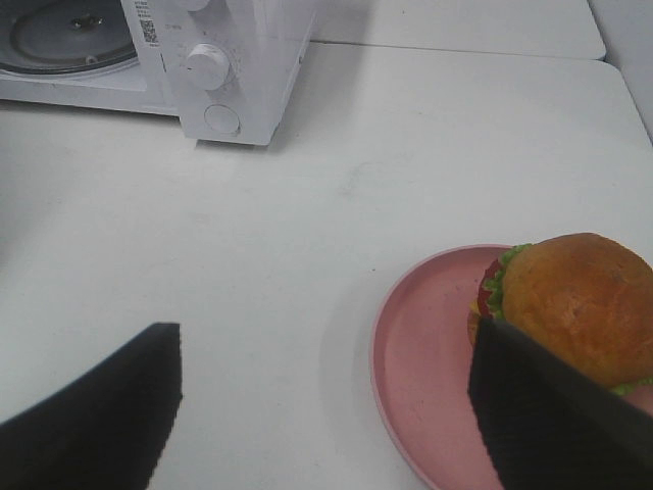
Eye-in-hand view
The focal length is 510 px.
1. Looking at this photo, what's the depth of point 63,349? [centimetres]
39.8 centimetres
